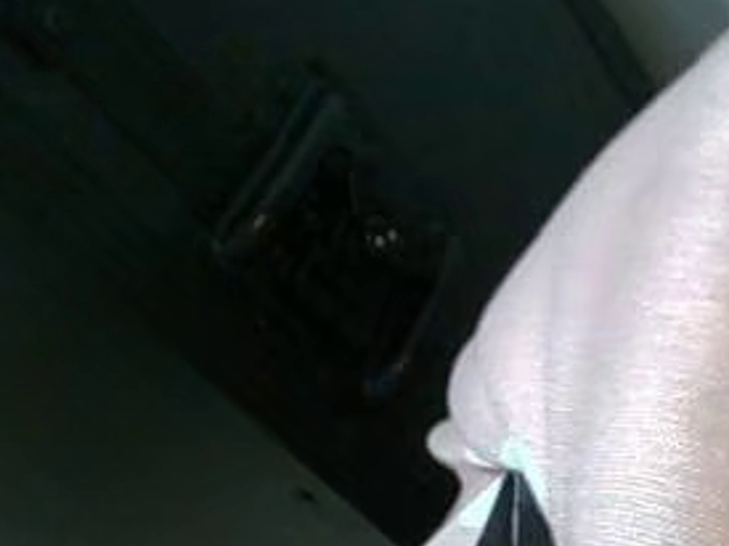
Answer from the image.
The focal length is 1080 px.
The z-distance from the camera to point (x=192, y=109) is 15.2 inches.
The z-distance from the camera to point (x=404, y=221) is 18.1 inches.
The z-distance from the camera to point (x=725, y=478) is 2.5 inches.
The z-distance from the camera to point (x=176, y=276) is 14.4 inches.
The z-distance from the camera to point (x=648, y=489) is 2.6 inches.
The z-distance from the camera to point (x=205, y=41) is 15.7 inches.
